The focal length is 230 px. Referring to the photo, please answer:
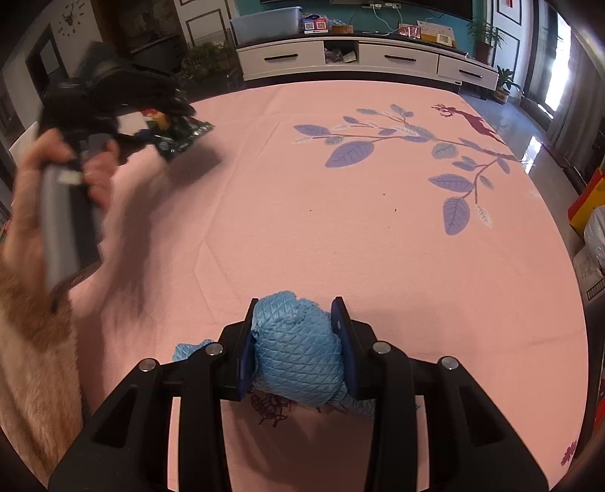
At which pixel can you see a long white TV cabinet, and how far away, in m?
[359, 57], 1.178 m

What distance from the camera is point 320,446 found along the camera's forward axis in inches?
3.45

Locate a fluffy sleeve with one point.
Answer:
(34, 360)

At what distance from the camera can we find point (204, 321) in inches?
5.25

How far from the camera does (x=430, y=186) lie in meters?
0.172

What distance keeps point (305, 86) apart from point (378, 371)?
15.68 inches

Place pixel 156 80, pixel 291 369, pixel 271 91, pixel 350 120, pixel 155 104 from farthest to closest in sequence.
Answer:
pixel 271 91, pixel 350 120, pixel 155 104, pixel 156 80, pixel 291 369

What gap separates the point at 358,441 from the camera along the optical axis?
0.283 feet

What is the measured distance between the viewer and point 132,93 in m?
0.122

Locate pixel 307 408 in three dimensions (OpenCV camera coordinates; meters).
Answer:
(0.004, 0.085, 0.101)

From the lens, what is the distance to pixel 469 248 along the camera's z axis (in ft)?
0.449

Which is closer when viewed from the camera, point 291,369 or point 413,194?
point 291,369

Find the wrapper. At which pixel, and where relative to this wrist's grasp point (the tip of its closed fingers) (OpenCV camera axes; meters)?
[182, 133], offset (-0.124, -0.154, 0.070)

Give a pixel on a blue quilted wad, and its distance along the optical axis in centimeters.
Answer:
(297,352), 8.3 centimeters

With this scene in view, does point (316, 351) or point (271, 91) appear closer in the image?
point (316, 351)

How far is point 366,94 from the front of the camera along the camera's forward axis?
28.5 centimetres

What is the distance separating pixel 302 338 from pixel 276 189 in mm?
133

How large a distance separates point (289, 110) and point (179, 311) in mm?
268

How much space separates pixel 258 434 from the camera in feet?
0.308

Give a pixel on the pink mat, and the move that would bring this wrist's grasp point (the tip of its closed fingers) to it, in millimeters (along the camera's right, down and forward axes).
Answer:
(340,246), offset (26, -36, 22)

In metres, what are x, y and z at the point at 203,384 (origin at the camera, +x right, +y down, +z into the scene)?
(-0.029, 0.042, 0.057)

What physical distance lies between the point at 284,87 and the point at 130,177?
28.4 centimetres
